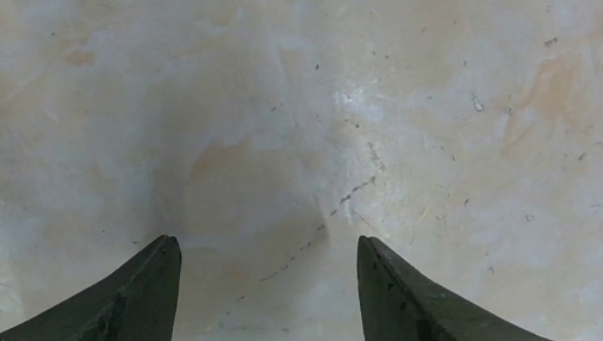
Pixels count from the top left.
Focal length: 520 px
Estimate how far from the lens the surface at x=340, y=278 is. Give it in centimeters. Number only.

17.0

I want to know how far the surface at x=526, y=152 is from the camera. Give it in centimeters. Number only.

18.2

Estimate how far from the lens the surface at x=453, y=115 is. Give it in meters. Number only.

0.172

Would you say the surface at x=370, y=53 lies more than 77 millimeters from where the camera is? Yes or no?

Yes

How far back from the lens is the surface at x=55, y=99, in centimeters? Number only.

13.8

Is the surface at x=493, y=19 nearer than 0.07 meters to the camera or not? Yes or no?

No

